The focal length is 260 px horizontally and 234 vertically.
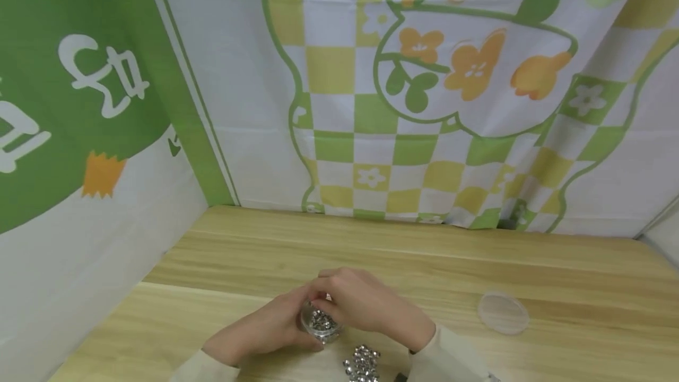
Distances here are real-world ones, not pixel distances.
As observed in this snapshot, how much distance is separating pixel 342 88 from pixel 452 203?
0.34 meters

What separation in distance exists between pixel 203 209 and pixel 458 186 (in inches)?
23.51

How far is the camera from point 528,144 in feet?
1.45

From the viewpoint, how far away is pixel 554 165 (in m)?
0.49

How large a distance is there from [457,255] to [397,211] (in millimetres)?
158

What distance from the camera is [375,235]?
0.58 meters

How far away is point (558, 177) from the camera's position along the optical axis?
493 mm

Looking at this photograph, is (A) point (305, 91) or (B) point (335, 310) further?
(A) point (305, 91)

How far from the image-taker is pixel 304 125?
0.45 m

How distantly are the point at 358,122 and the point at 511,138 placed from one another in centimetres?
26.1

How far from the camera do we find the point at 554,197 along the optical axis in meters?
0.52

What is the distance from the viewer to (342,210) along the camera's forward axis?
0.61 metres

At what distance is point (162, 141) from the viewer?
490 mm

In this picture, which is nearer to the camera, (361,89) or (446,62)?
(446,62)

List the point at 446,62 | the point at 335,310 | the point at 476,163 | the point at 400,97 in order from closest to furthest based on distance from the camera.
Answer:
the point at 335,310, the point at 446,62, the point at 400,97, the point at 476,163

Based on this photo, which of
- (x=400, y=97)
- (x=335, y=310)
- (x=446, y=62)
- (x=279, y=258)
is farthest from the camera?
(x=279, y=258)

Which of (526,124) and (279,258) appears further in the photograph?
(279,258)

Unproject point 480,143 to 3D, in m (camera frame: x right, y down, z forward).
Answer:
(0.233, -0.091, 0.455)

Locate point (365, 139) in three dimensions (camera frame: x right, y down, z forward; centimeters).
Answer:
(3.2, -9.9, 45.9)

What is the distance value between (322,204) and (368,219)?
11.8 cm

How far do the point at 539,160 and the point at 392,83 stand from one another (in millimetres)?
357

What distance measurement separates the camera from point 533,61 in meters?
0.37

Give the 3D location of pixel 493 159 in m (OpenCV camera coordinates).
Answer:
(0.264, -0.062, 0.472)
